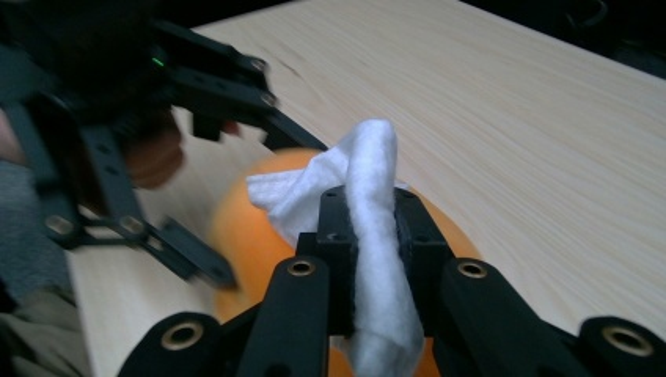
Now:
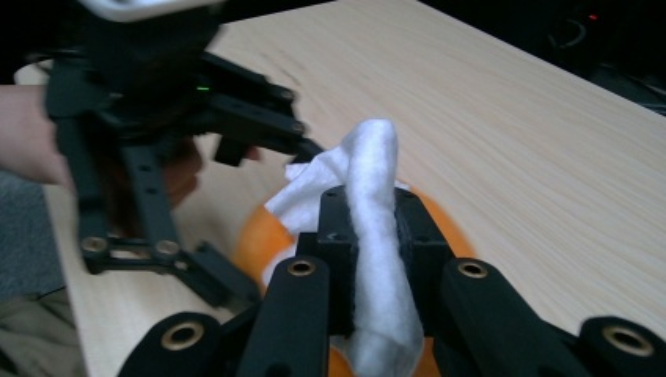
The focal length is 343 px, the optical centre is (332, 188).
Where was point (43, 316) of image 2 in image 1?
[59, 308]
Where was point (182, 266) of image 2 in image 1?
[157, 245]
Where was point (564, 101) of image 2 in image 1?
[574, 78]
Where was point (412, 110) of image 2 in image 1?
[412, 95]
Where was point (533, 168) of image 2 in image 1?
[538, 148]
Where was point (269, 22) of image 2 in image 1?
[269, 16]
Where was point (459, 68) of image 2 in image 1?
[462, 50]
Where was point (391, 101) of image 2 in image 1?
[391, 87]
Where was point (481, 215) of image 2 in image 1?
[481, 197]
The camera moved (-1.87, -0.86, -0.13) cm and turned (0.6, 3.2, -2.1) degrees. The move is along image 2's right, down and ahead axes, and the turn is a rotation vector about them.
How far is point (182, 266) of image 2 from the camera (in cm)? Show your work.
In image 1: (157, 245)
Lens distortion: small
Without the rotation = (157, 245) rotated by (-0.6, -3.2, 2.1) degrees = (130, 244)
Shift in x = 130 - 182 = -52 px
Pixels from centre = 130 - 332 = -202 px
Depth = (focal length * move right - pixels from centre * move ahead) / shift = (343 * (-1.87) - (-202) * (-0.13)) / (-52) = (-641.41 - 26.26) / (-52) = -667.67 / (-52) = 12.8 cm
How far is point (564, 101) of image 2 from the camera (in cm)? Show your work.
In image 1: (574, 78)
Lens distortion: small
Without the rotation = (574, 78) rotated by (-0.6, -3.2, 2.1) degrees = (549, 94)
Shift in x = 549 - 564 = -15 px
Pixels from centre = 549 - 332 = 217 px
Depth = (focal length * move right - pixels from centre * move ahead) / shift = (343 * (-1.87) - 217 * (-0.13)) / (-15) = (-641.41 - (-28.21)) / (-15) = -613.2 / (-15) = 40.9 cm
